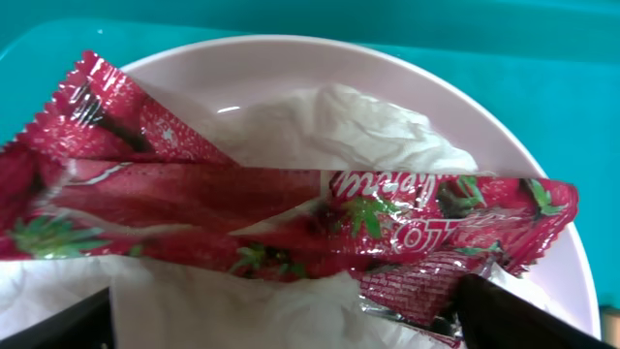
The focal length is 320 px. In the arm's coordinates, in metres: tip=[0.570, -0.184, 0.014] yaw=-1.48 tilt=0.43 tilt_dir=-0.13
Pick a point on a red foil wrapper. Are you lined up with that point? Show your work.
Red foil wrapper: pixel (290, 203)
Going straight down, the gripper lands at: (307, 286)
Offset right in the image ≈ -0.006 m
Offset up in the image ≈ 0.027 m
Image right, in the arm's axes = (cos(yaw), sin(yaw)) = (cos(-1.48), sin(-1.48)) = (0.091, -0.996)
Image up, in the arm's axes = (-sin(yaw), cos(yaw)) = (0.996, 0.091)
Move = offset right × image right + offset up × image up = -0.006 × (0.091, -0.996) + 0.027 × (0.996, 0.091) = (0.026, 0.008) m
Target = tip + move = (0.570, -0.184) + (0.026, 0.008) = (0.596, -0.176) m
Distance to move = √(0.026² + 0.008²) = 0.027 m
Lined up (within 0.02 m)? 0.027 ≥ 0.02, so no
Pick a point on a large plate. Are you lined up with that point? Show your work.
Large plate: pixel (566, 264)
Going straight down, the gripper lands at: (307, 286)
Offset right in the image ≈ 0.077 m
Offset up in the image ≈ 0.007 m
Image right, in the arm's axes = (cos(yaw), sin(yaw)) = (cos(-1.48), sin(-1.48)) = (0.091, -0.996)
Image up, in the arm's axes = (-sin(yaw), cos(yaw)) = (0.996, 0.091)
Move = offset right × image right + offset up × image up = 0.077 × (0.091, -0.996) + 0.007 × (0.996, 0.091) = (0.014, -0.076) m
Target = tip + move = (0.570, -0.184) + (0.014, -0.076) = (0.584, -0.260) m
Distance to move = √(0.014² + (-0.076)²) = 0.077 m
Lined up (within 0.02 m)? 0.077 ≥ 0.02, so no
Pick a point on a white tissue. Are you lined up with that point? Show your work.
White tissue: pixel (329, 126)
Going straight down, the gripper lands at: (307, 286)
Offset right in the image ≈ 0.007 m
Offset up in the image ≈ 0.049 m
Image right, in the arm's axes = (cos(yaw), sin(yaw)) = (cos(-1.48), sin(-1.48)) = (0.091, -0.996)
Image up, in the arm's axes = (-sin(yaw), cos(yaw)) = (0.996, 0.091)
Move = offset right × image right + offset up × image up = 0.007 × (0.091, -0.996) + 0.049 × (0.996, 0.091) = (0.049, -0.003) m
Target = tip + move = (0.570, -0.184) + (0.049, -0.003) = (0.619, -0.187) m
Distance to move = √(0.049² + (-0.003)²) = 0.049 m
Lined up (within 0.02 m)? 0.049 ≥ 0.02, so no
